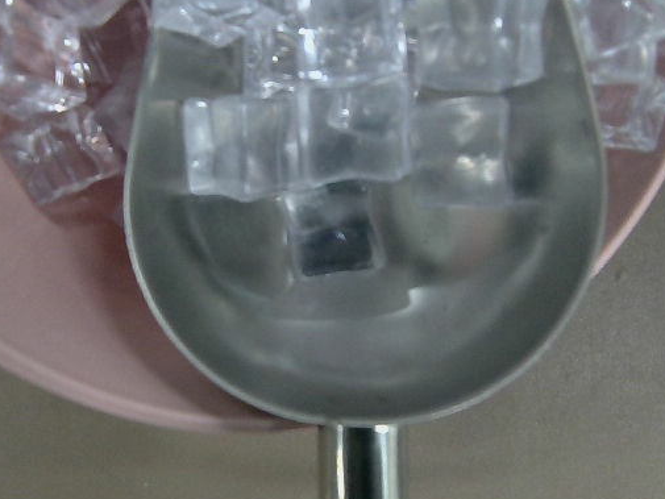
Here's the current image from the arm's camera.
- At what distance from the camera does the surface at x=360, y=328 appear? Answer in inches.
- 5.1 in
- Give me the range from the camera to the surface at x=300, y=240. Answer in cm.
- 13.2 cm
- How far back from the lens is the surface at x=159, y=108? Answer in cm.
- 12.8 cm
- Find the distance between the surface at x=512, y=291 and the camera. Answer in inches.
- 5.1 in
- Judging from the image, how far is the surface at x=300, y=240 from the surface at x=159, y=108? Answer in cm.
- 4.1 cm
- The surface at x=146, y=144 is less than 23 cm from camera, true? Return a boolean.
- True
